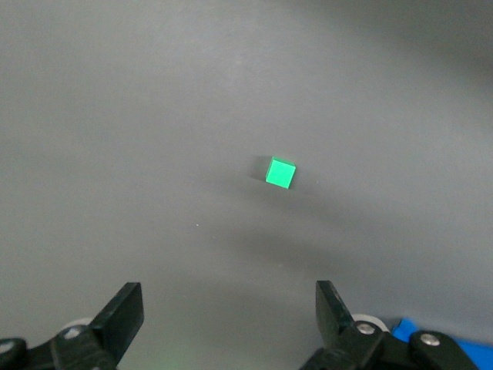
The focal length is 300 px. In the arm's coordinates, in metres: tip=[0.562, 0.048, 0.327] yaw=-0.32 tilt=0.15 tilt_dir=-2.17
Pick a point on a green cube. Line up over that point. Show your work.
Green cube: at (280, 173)
Spot straight below the gripper: (250, 179)
Gap right in the picture ≈ 0.047 m
Gap up in the picture ≈ 0.014 m
Picture right, in the arm's axes = (cos(yaw), sin(yaw)) = (cos(-0.32), sin(-0.32)) = (0.949, -0.315)
Picture up, in the arm's axes = (-sin(yaw), cos(yaw)) = (0.315, 0.949)
Move = gap right × picture right + gap up × picture up = 0.047 × (0.949, -0.315) + 0.014 × (0.315, 0.949) = (0.049, -0.002) m
Target = tip + move = (0.562, 0.048) + (0.049, -0.002) = (0.611, 0.046) m
Distance to move = √(0.049² + (-0.002)²) = 0.049 m
Lined up before moving (within 0.02 m)? 0.049 ≥ 0.02, so no
